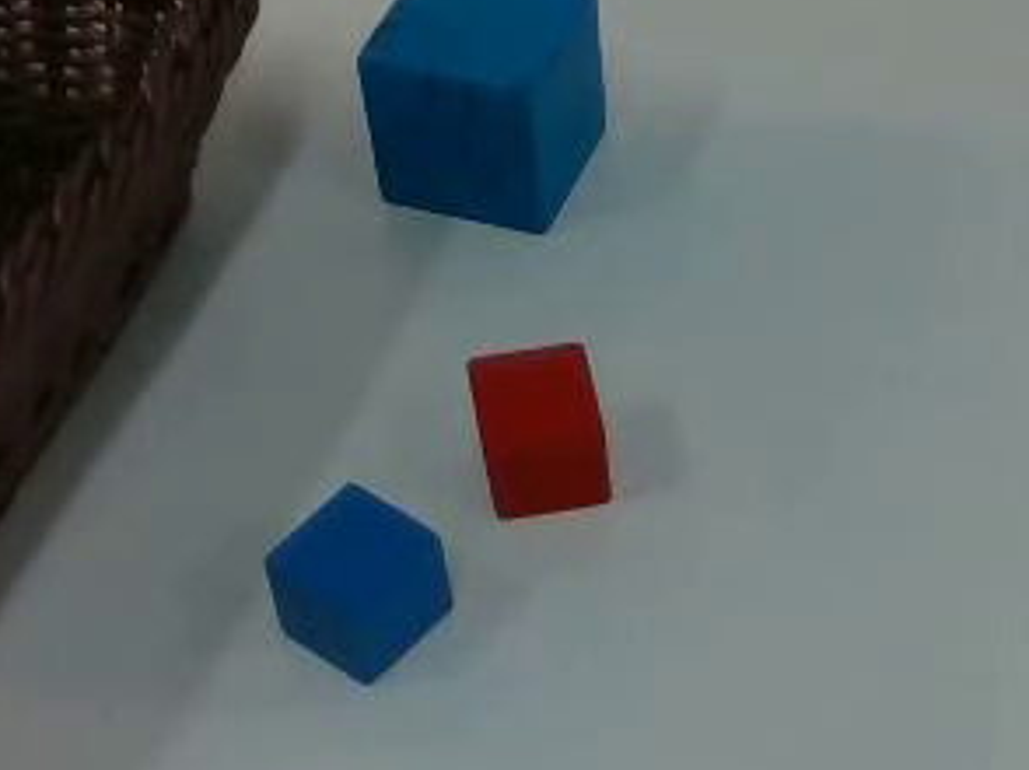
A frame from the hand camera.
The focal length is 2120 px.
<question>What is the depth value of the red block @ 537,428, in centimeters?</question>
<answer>50.5</answer>
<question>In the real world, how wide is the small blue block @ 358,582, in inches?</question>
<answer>1.6</answer>
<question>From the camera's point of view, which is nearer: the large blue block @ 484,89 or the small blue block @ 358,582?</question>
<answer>small blue block</answer>
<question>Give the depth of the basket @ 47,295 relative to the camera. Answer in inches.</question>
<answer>19.9</answer>
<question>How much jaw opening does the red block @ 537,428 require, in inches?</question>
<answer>1.1</answer>
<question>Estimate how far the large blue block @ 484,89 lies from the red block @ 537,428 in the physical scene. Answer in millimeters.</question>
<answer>108</answer>
